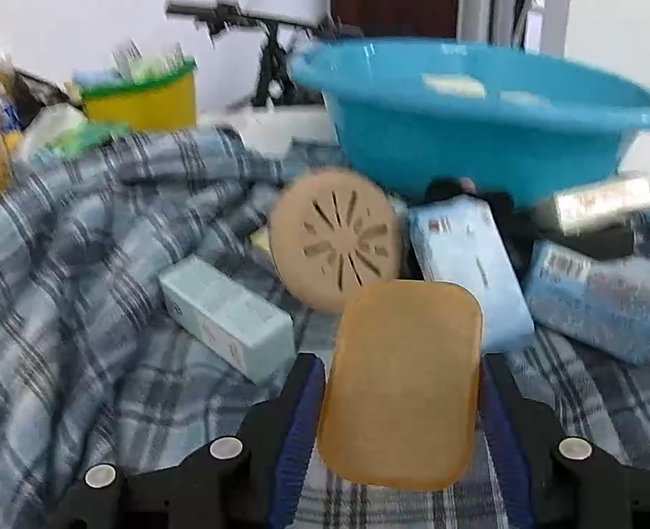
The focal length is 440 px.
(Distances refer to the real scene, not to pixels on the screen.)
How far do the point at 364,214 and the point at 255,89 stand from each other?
78.9 cm

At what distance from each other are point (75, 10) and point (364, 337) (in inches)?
36.76

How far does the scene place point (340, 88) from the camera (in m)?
0.261

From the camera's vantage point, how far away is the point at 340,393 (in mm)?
115

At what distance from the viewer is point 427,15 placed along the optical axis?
358.7 centimetres

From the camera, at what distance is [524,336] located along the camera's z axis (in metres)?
0.200

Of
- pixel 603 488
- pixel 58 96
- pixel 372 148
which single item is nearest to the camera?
pixel 603 488

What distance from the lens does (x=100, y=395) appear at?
7.29 inches

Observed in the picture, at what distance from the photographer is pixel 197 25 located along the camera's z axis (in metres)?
1.240

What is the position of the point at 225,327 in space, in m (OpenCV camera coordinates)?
(-0.048, 0.030, 0.204)

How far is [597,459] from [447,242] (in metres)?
0.158

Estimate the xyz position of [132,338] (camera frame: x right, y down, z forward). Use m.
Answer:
(-0.101, 0.038, 0.212)

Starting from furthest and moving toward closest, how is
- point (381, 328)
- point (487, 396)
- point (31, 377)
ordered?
point (31, 377)
point (381, 328)
point (487, 396)

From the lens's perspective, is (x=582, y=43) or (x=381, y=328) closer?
(x=381, y=328)

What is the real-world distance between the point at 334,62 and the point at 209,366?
0.329 meters

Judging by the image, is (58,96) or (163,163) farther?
(58,96)

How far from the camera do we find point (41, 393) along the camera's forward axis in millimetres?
169

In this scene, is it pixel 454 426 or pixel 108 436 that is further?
pixel 108 436

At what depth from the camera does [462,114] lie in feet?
0.726

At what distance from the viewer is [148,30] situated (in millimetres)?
973

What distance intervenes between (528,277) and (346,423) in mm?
155

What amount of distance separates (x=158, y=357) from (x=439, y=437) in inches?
6.74

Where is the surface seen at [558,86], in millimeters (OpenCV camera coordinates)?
(260, -205, 420)
